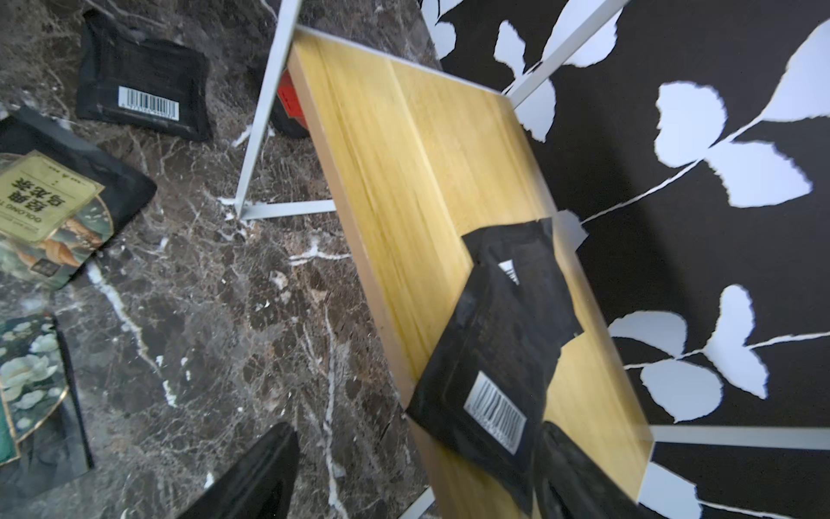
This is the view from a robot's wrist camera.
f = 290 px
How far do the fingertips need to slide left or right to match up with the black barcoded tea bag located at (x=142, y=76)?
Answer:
Left by 8.6 in
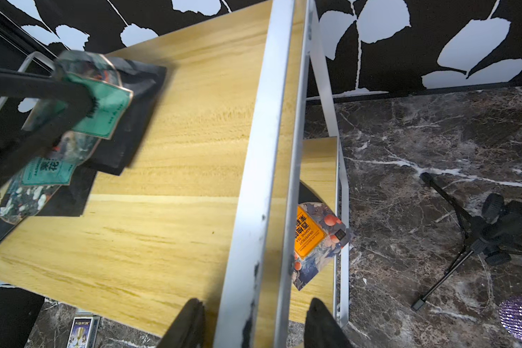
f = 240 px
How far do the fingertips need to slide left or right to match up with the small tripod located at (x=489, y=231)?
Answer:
Right by 10.4 in
